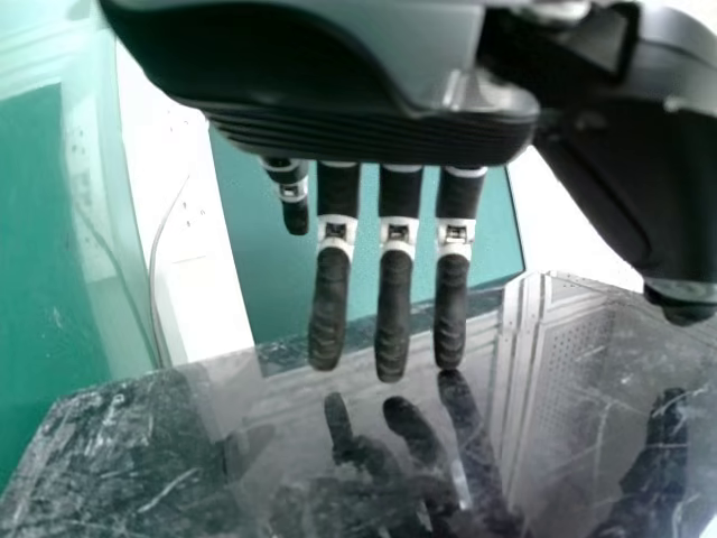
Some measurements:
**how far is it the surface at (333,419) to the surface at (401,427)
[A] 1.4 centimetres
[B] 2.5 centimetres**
[B] 2.5 centimetres

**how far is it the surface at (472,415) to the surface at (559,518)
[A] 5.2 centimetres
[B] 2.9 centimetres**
[A] 5.2 centimetres

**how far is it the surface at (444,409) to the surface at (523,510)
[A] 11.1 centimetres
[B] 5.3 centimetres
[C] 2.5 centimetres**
[B] 5.3 centimetres

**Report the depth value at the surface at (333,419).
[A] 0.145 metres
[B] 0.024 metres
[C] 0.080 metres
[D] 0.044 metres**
[A] 0.145 metres

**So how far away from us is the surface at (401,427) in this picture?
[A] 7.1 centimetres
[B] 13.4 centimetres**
[B] 13.4 centimetres

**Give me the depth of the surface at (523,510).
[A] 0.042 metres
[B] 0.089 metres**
[B] 0.089 metres

